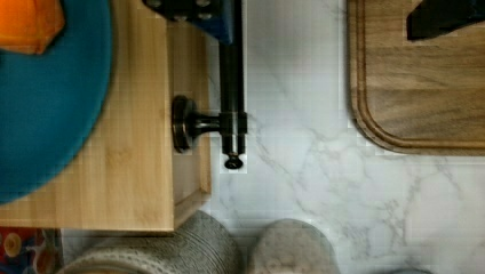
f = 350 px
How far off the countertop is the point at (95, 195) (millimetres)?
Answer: Its height is 132 millimeters.
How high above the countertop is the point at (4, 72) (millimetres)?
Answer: It's 132 millimeters up.
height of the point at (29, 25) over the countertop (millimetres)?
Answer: Its height is 180 millimeters.
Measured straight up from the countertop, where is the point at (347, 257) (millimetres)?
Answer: It's 0 millimeters up.
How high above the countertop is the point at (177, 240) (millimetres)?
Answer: Its height is 94 millimeters.
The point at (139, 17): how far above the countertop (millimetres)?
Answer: Its height is 132 millimeters.
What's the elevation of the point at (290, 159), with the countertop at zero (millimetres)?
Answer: It's 0 millimeters up.
